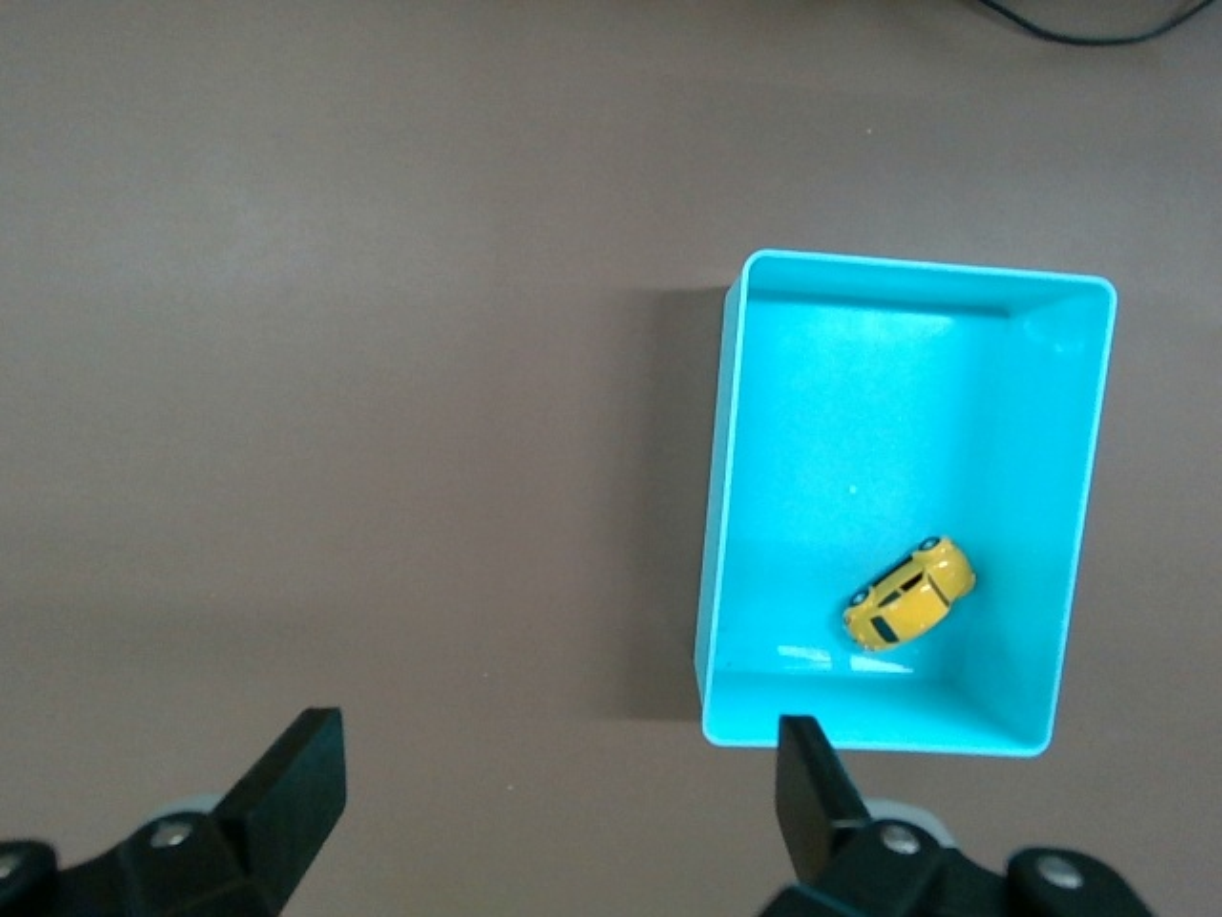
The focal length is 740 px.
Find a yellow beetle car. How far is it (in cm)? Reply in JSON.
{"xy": [892, 610], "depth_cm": 54.7}
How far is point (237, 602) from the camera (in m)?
0.56
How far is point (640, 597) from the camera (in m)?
0.57
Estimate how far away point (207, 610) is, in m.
0.56
